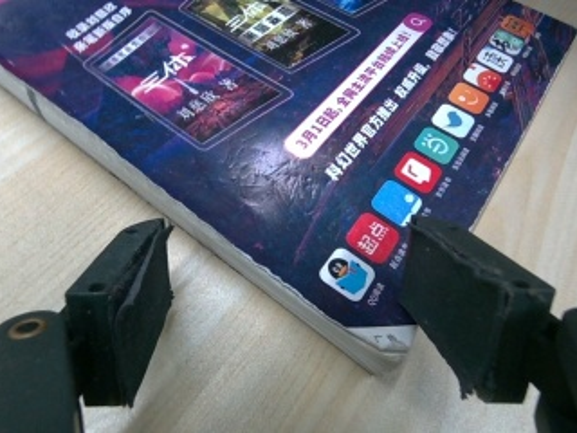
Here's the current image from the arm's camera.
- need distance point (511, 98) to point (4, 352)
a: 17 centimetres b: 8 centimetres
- a
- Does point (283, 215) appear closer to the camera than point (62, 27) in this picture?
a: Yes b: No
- a
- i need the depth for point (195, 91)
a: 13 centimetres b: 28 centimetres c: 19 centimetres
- a
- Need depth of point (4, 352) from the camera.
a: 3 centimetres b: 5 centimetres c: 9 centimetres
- b
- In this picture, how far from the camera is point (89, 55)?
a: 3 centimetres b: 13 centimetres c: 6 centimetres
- b
